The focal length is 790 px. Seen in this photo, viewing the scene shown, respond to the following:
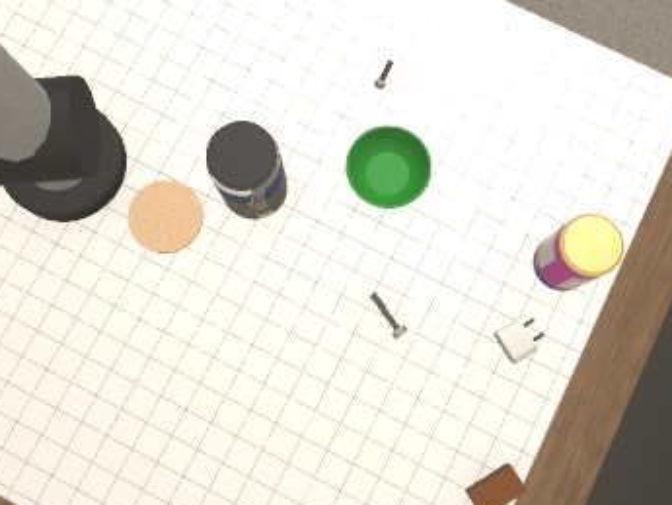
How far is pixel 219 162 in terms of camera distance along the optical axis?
2.630 ft

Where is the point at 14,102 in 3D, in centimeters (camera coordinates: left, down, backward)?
(28.4, -13.2, -69.8)

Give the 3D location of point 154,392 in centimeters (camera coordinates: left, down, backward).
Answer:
(20.6, 15.8, -89.7)

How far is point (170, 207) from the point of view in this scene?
93.0 cm

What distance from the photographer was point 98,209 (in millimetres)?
925

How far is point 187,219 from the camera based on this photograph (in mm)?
928

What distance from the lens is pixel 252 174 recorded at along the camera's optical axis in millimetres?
799

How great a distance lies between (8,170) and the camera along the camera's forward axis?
31.29 inches

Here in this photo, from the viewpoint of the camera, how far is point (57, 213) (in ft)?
2.95

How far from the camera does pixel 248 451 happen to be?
885 mm

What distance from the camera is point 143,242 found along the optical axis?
92.3cm

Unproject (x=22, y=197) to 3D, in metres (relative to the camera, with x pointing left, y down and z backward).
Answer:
(0.358, -0.062, -0.901)
